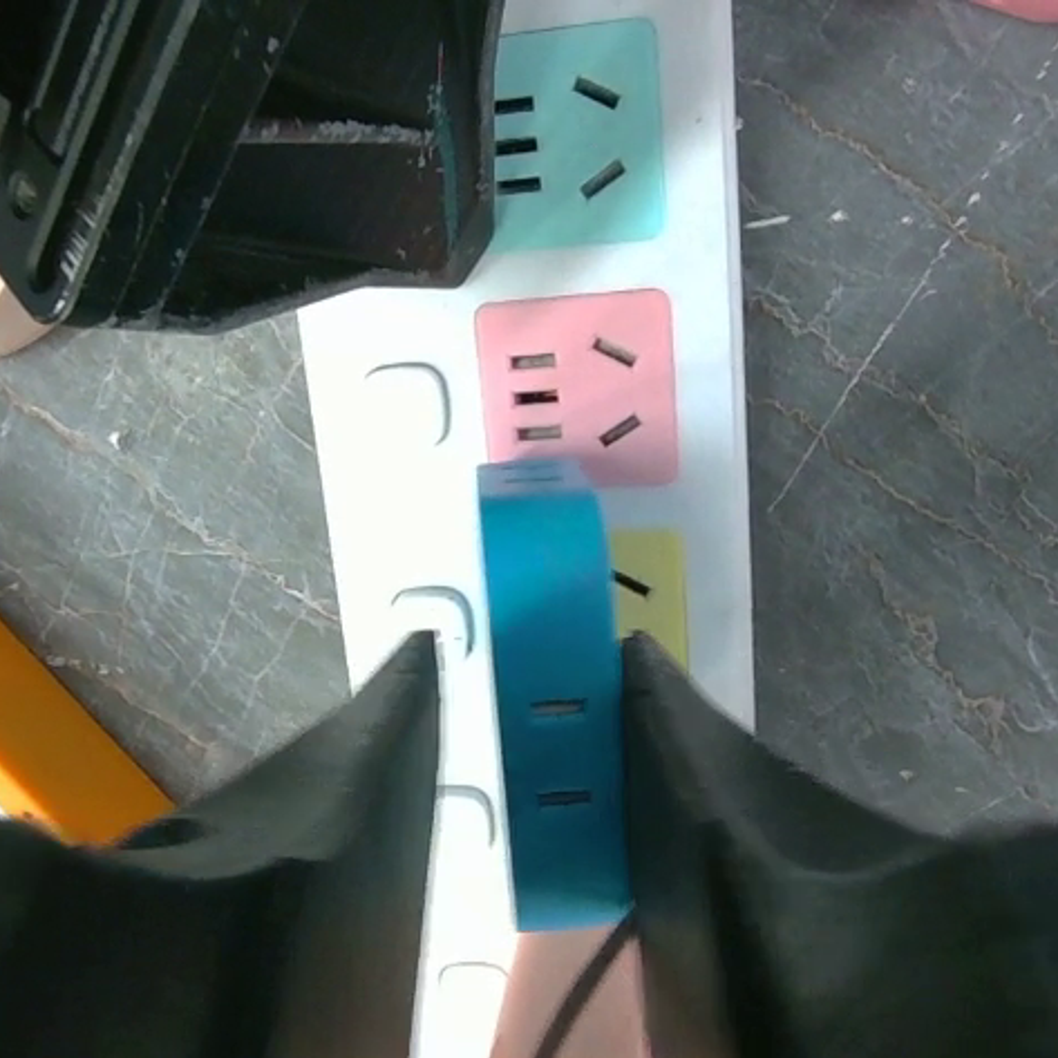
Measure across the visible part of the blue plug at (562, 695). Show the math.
Real size ≈ 1.6 cm
Endpoints: (498, 701), (621, 690)
Size in the image = √((621 − 498)² + (701 − 690)²) = 123 px
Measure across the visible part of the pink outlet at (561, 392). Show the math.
Real size ≈ 3.4 cm
Endpoints: (481, 397), (675, 386)
Size in the image = √((675 − 481)² + (397 − 386)²) = 194 px
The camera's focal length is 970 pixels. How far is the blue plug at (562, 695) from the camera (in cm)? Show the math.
Distance from the camera = focal length × real size ÷ size in the image = 970 × 1.6 ÷ 123 = 12.6 cm
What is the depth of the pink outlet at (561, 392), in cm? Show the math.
Distance from the camera = focal length × real size ÷ size in the image = 970 × 3.4 ÷ 194 = 17.0 cm
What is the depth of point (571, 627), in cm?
12.2
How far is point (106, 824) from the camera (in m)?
0.218
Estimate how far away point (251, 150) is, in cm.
11.0
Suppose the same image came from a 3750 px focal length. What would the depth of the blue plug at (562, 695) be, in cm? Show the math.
Distance from the camera = focal length × real size ÷ size in the image = 3750 × 1.6 ÷ 123 = 48.8 cm
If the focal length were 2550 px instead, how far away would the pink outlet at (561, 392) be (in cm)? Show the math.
Distance from the camera = focal length × real size ÷ size in the image = 2550 × 3.4 ÷ 194 = 44.7 cm
